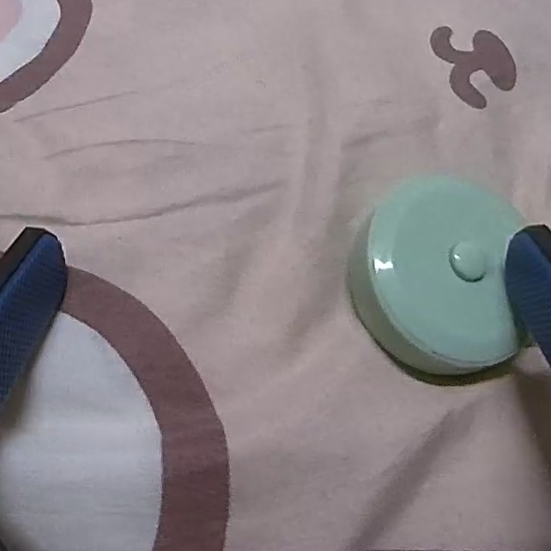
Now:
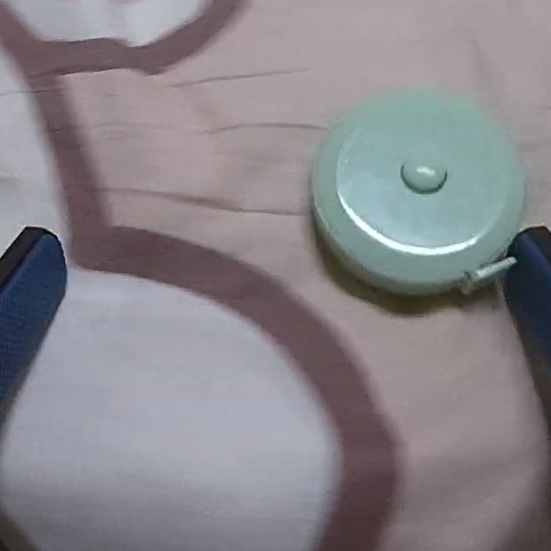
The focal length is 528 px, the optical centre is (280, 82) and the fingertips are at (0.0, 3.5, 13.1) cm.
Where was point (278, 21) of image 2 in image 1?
[114, 49]
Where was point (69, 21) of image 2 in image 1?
out of view
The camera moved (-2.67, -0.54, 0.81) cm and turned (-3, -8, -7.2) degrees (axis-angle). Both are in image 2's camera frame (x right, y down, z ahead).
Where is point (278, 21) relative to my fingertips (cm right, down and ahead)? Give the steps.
Same point in image 1: (114, 49)
Lens distortion: small
Corrected for the turn = (114, 49) rotated by (3, 8, 7.2) degrees = (198, 7)
Disparity in x = 198 - 278 = -80 px
Pixels from centre = 198 - 280 = -82 px
Depth = (focal length * move right - pixels from centre * move ahead) / disparity = (528 * (-2.67) - (-82) * 0.81) / (-80) = (-1409.76 - (-66.42)) / (-80) = -1343.34 / (-80) = 16.8 cm
Right of the camera = (x - centre x) * depth / focal length = (278 - 280) * 16.8 / 528 = -0.1 cm
Down from the camera = (y - centre y) * depth / focal length = (21 - 82) * 16.8 / 528 = -1.9 cm
Offset = (right, down, depth) - fingertips = (-0.1, -1.9, 16.8) - (0.0, 3.5, 13.1) = (-0.1, -5.4, 3.7) cm
Between the fingers? no
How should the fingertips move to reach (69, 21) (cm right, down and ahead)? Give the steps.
Same point in image 1: out of view, so can't triangulate
Estimated depth ~ 15.4 cm
Right of the camera ~ -6.6 cm
Down from the camera ~ -1.9 cm
Offset = (right, down, depth) - fingertips = (-6.6, -1.9, 15.4) - (0.0, 3.5, 13.1) = (-6.6, -5.4, 2.3) cm
Between the fingers? no
